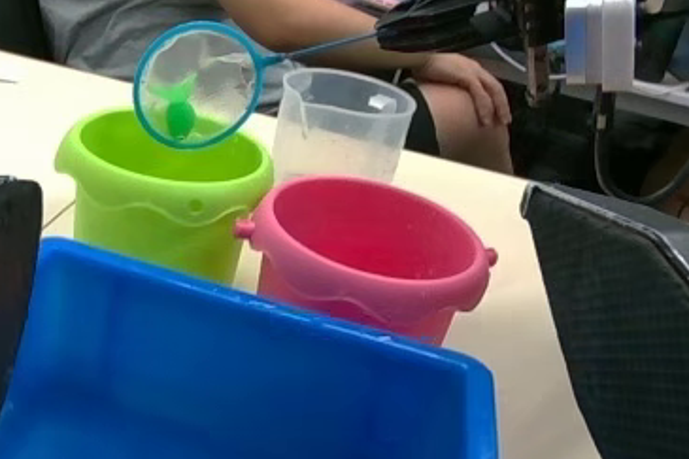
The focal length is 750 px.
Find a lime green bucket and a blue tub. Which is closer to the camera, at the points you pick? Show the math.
Lime green bucket: at (159, 204), depth ≈ 35.7 cm
Blue tub: at (163, 386), depth ≈ 31.4 cm
Compare the depths: 31.4 < 35.7
Closer to the camera: blue tub
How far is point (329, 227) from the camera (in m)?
0.404
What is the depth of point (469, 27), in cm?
39.7
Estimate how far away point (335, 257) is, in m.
0.409
